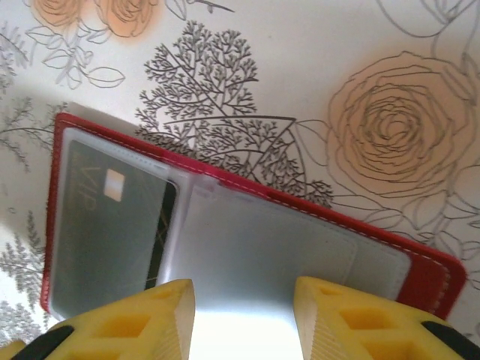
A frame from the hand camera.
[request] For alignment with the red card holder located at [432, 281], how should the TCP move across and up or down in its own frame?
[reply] right: 5.2 centimeters, up: 1.2 centimeters
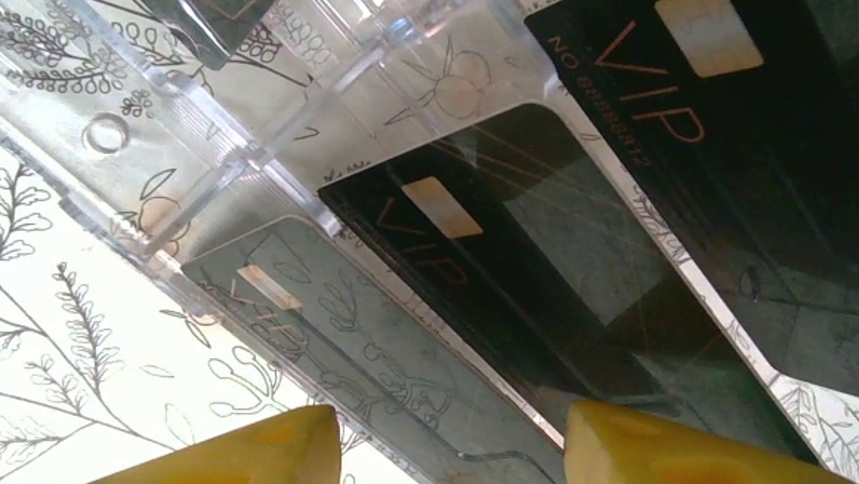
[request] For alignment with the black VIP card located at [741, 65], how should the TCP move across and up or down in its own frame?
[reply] right: 3.1 centimeters, up: 5.9 centimeters
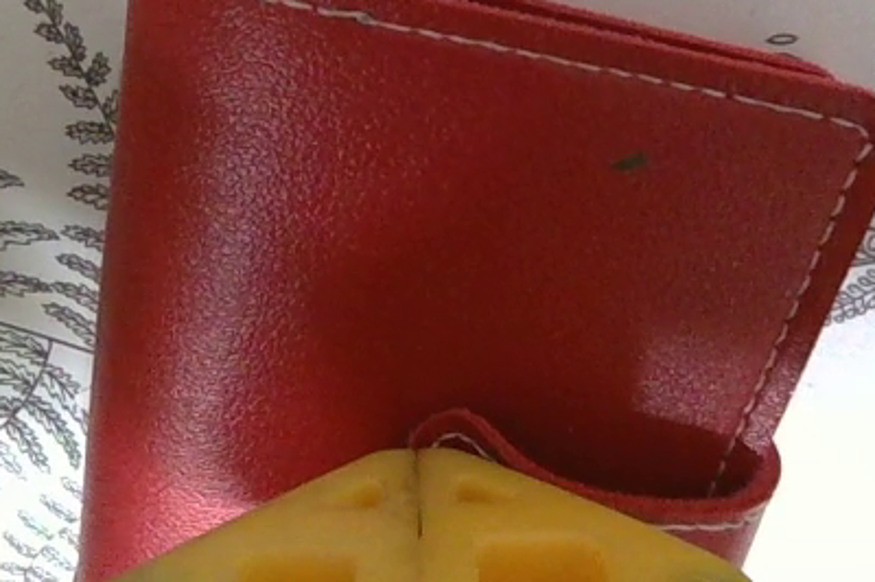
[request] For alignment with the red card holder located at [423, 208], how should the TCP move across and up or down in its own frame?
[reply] right: 0.0 centimeters, up: 3.3 centimeters
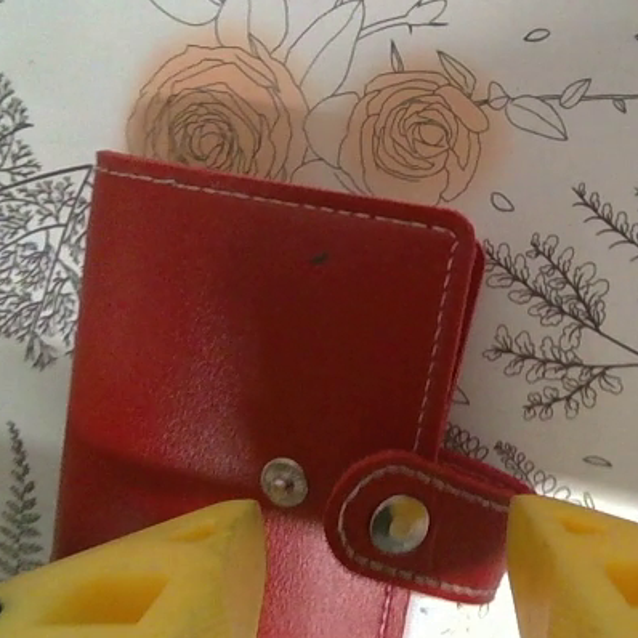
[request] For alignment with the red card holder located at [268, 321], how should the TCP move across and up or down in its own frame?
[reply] left: 1.9 centimeters, up: 2.3 centimeters
